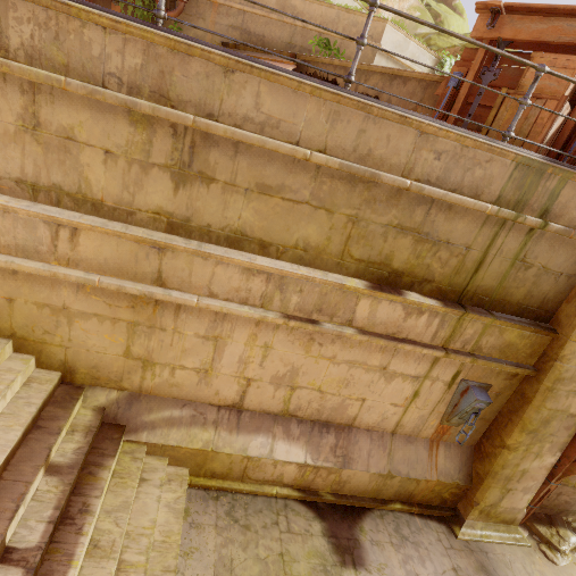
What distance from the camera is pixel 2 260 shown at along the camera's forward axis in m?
4.15

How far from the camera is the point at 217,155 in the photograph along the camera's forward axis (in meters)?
4.35

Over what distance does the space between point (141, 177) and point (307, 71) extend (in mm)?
6098

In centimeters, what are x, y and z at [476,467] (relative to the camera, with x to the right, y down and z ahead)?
(335, 324, 668)

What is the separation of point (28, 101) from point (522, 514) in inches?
386

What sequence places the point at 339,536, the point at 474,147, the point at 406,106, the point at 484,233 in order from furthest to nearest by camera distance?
the point at 406,106, the point at 339,536, the point at 484,233, the point at 474,147

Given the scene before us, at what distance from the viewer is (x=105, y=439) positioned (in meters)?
4.89

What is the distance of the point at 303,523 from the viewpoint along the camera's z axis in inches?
226

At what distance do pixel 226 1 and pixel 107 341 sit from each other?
9274 mm

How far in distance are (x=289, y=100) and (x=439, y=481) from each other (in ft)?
21.5

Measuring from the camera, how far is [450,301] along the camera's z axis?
5640 mm

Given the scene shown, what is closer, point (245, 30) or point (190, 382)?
point (190, 382)

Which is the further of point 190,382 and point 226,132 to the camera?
point 190,382

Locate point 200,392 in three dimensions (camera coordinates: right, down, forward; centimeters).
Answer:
(-138, 164, 552)

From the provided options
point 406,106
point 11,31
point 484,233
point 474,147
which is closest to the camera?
point 11,31

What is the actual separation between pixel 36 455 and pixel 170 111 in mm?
4260

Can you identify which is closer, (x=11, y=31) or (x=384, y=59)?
(x=11, y=31)

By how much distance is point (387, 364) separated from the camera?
577cm

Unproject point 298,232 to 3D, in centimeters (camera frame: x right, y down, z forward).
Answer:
(11, -73, 489)

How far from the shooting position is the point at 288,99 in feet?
13.9

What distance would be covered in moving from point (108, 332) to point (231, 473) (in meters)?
3.02

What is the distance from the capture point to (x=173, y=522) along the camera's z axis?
476cm

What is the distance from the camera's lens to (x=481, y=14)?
6321 millimetres
